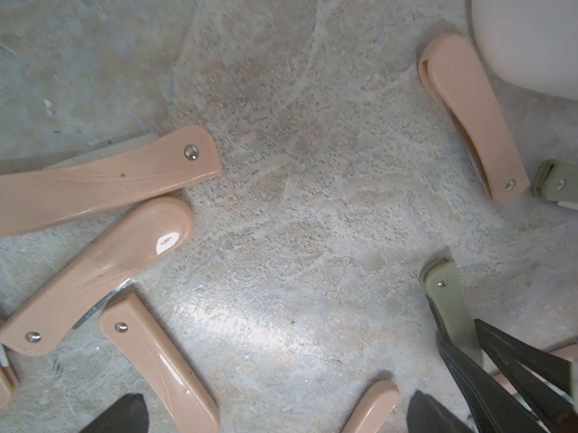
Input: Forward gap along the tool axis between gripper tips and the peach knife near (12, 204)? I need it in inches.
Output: 1.5
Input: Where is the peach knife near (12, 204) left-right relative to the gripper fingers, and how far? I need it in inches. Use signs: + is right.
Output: -3.9
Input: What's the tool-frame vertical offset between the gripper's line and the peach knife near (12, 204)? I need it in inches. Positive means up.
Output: +2.1
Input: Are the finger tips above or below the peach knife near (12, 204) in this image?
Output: below
